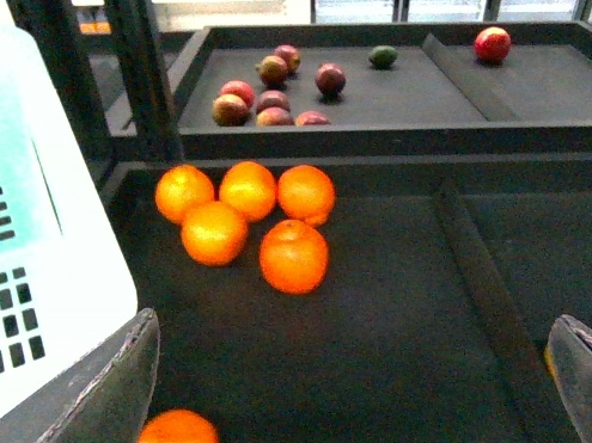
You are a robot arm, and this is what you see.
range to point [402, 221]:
78.9 cm
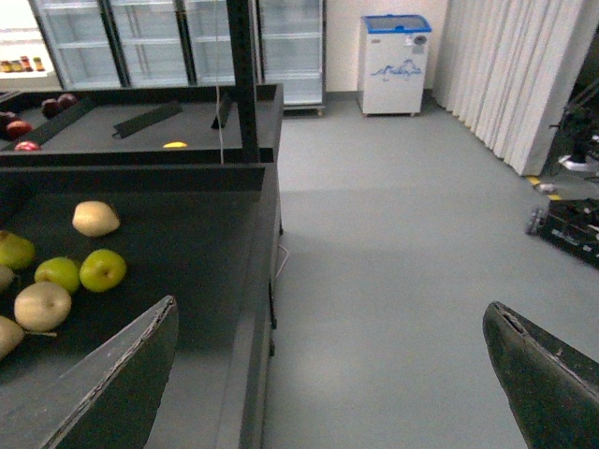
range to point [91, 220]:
80.3 cm
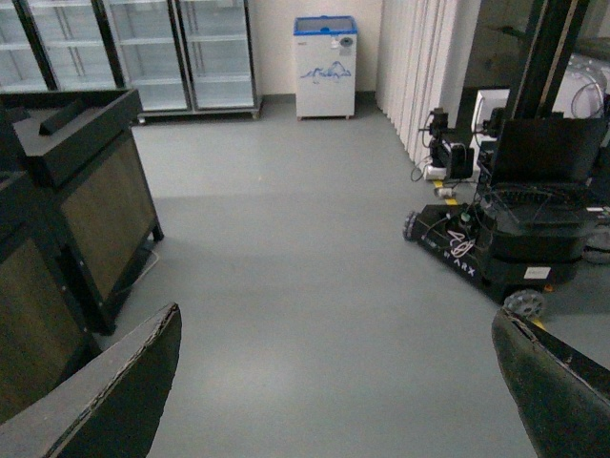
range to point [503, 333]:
9.6 cm
